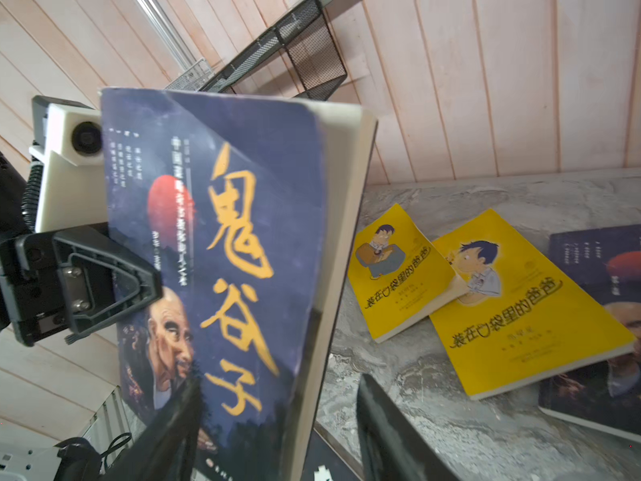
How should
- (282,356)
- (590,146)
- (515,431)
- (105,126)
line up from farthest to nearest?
(590,146) > (515,431) > (105,126) > (282,356)

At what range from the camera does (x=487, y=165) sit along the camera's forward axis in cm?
54.4

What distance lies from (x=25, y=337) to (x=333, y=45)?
0.549 meters

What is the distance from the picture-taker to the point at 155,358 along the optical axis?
5.65 inches

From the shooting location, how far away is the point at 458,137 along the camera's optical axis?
1.765ft

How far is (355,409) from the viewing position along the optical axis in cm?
37.4

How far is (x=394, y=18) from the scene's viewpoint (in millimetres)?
448

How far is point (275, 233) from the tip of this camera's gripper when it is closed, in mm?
52

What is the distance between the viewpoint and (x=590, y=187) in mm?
429

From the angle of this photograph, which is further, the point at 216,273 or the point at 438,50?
the point at 438,50

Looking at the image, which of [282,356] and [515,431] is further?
[515,431]

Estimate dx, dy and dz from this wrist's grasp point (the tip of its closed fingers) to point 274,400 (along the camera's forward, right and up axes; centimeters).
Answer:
(1.6, -0.6, -1.2)

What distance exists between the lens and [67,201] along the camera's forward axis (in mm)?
145

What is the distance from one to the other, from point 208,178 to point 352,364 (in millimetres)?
378

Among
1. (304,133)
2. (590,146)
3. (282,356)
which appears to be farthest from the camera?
(590,146)

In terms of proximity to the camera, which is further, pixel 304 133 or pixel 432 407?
pixel 432 407

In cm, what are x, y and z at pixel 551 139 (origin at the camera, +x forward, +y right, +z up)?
(46.9, 34.6, 14.4)

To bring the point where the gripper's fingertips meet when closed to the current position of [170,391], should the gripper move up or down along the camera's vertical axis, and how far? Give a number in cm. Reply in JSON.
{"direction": "down", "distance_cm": 3.0}

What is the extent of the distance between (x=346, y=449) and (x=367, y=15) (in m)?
0.606

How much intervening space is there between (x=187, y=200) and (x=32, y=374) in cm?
77.9

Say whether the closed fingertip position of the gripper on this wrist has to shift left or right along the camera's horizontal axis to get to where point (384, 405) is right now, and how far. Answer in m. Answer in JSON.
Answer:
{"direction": "right", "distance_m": 0.031}

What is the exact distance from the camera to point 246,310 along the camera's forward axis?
0.110 meters

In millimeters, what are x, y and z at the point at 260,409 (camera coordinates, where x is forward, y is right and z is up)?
(115, -27, -68)

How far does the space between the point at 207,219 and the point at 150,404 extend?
123 millimetres

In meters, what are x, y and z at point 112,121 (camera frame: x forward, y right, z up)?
(0.127, -0.111, 0.059)

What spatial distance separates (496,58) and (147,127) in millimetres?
499

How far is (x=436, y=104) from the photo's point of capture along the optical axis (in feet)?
1.700
